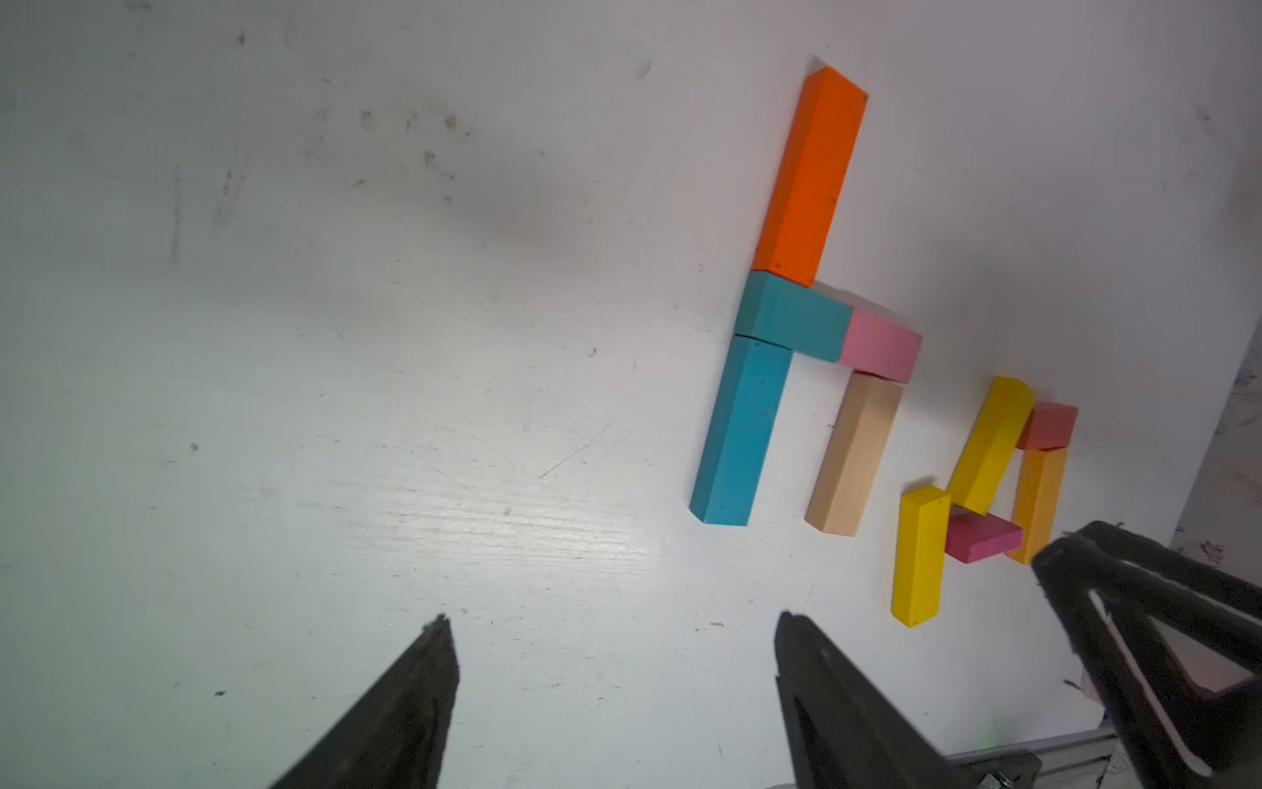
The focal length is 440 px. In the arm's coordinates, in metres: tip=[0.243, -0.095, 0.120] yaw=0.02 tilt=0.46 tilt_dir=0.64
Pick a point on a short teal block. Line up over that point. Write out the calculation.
Short teal block: pixel (751, 387)
Where the gripper would land: (531, 460)
Gap right in the image ≈ 0.107 m
Gap up in the image ≈ 0.025 m
Image right, in the arm's axes = (cos(yaw), sin(yaw)) = (cos(0.02), sin(0.02)) = (1.000, 0.020)
Image up, in the arm's axes = (-sin(yaw), cos(yaw)) = (-0.020, 1.000)
Move = gap right × image right + gap up × image up = 0.107 × (1.000, 0.020) + 0.025 × (-0.020, 1.000) = (0.106, 0.027) m
Goal = tip + move = (0.243, -0.095) + (0.106, 0.027) = (0.349, -0.068) m
Length of the move = √(0.106² + 0.027²) = 0.109 m
Lined up before the move (within 0.02 m)? 0.109 ≥ 0.02, so no
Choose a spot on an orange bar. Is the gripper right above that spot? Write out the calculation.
Orange bar: pixel (830, 105)
Where the gripper would land: (531, 460)
Gap right in the image ≈ 0.141 m
Gap up in the image ≈ 0.146 m
Image right, in the arm's axes = (cos(yaw), sin(yaw)) = (cos(0.02), sin(0.02)) = (1.000, 0.020)
Image up, in the arm's axes = (-sin(yaw), cos(yaw)) = (-0.020, 1.000)
Move = gap right × image right + gap up × image up = 0.141 × (1.000, 0.020) + 0.146 × (-0.020, 1.000) = (0.138, 0.149) m
Goal = tip + move = (0.243, -0.095) + (0.138, 0.149) = (0.381, 0.054) m
Length of the move = √(0.138² + 0.149²) = 0.203 m
Lined up (within 0.02 m)? 0.203 ≥ 0.02, so no
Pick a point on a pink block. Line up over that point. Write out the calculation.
Pink block: pixel (883, 346)
Where the gripper would land: (531, 460)
Gap right in the image ≈ 0.194 m
Gap up in the image ≈ 0.039 m
Image right, in the arm's axes = (cos(yaw), sin(yaw)) = (cos(0.02), sin(0.02)) = (1.000, 0.020)
Image up, in the arm's axes = (-sin(yaw), cos(yaw)) = (-0.020, 1.000)
Move = gap right × image right + gap up × image up = 0.194 × (1.000, 0.020) + 0.039 × (-0.020, 1.000) = (0.193, 0.043) m
Goal = tip + move = (0.243, -0.095) + (0.193, 0.043) = (0.436, -0.052) m
Length of the move = √(0.193² + 0.043²) = 0.198 m
Lined up before the move (within 0.02 m)? 0.198 ≥ 0.02, so no
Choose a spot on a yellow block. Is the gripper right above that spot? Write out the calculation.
Yellow block: pixel (1009, 401)
Where the gripper would land: (531, 460)
Gap right in the image ≈ 0.320 m
Gap up in the image ≈ -0.001 m
Image right, in the arm's axes = (cos(yaw), sin(yaw)) = (cos(0.02), sin(0.02)) = (1.000, 0.020)
Image up, in the arm's axes = (-sin(yaw), cos(yaw)) = (-0.020, 1.000)
Move = gap right × image right + gap up × image up = 0.320 × (1.000, 0.020) + (-0.001) × (-0.020, 1.000) = (0.320, 0.005) m
Goal = tip + move = (0.243, -0.095) + (0.320, 0.005) = (0.563, -0.090) m
Length of the move = √(0.320² + 0.005²) = 0.320 m
Lined up (within 0.02 m)? 0.320 ≥ 0.02, so no
